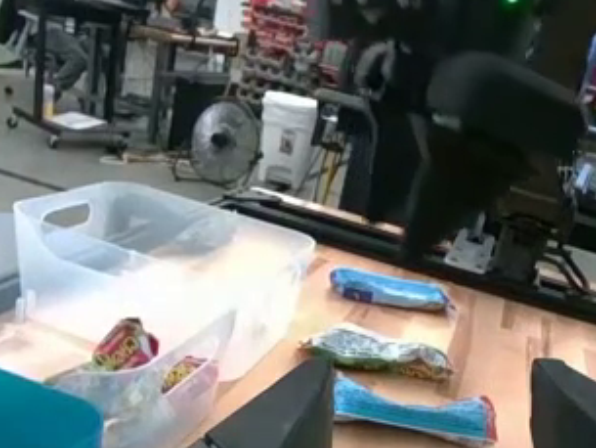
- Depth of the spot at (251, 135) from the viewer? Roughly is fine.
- Depth: 4.18 metres.
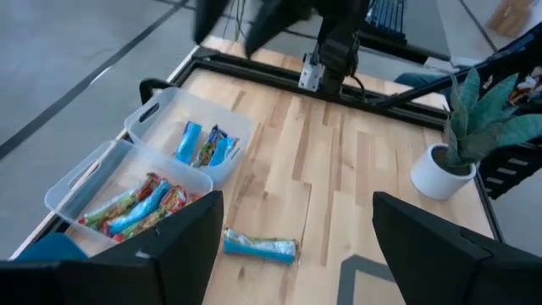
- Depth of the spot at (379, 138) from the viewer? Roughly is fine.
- Depth: 0.67 metres.
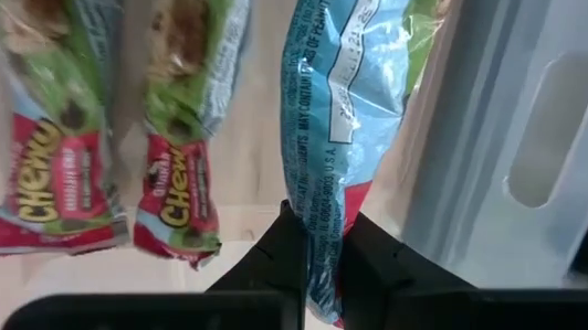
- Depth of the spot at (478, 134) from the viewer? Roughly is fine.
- Depth: 0.19 metres.
